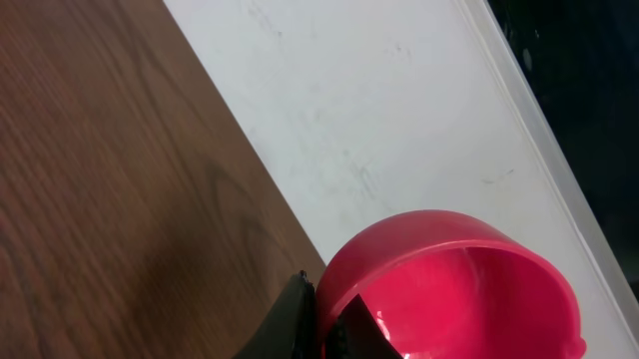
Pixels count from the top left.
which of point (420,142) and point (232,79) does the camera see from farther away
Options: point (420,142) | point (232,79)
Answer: point (232,79)
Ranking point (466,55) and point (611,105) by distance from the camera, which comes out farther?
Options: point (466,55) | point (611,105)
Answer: point (611,105)
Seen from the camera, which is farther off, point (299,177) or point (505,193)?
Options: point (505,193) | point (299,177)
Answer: point (299,177)
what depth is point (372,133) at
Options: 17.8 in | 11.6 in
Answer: 17.8 in
